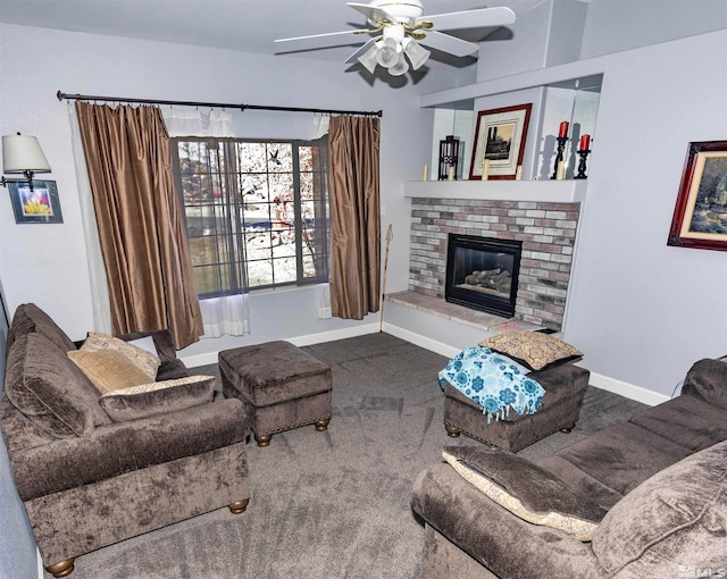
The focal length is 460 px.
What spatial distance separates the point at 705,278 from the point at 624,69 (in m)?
1.54

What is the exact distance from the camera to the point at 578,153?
11.6 feet

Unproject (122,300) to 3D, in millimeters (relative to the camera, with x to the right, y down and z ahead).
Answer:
(-1917, 86, 3656)

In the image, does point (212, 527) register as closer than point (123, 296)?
Yes

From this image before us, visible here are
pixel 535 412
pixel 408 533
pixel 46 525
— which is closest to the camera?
pixel 46 525

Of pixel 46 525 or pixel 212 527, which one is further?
pixel 212 527

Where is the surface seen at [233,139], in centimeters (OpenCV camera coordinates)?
(-111, -129, 393)

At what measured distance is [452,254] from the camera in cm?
470

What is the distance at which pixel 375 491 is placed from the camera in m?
2.51

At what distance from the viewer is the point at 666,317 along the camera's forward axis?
3.26m

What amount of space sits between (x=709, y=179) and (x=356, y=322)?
3.30m

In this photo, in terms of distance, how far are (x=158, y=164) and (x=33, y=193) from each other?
87cm

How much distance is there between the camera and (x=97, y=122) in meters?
3.34

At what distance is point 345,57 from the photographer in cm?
410

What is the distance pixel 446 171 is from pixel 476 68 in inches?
42.6

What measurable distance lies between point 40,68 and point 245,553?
11.1 feet

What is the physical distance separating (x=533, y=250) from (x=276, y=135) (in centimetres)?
247

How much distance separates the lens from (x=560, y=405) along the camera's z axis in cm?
290

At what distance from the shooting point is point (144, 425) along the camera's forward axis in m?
2.00

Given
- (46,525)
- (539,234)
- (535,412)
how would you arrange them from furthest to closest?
(539,234)
(535,412)
(46,525)

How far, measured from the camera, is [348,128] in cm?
437

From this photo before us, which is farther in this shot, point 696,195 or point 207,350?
point 207,350

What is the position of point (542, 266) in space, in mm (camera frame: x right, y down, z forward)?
(1513, -197, 3893)
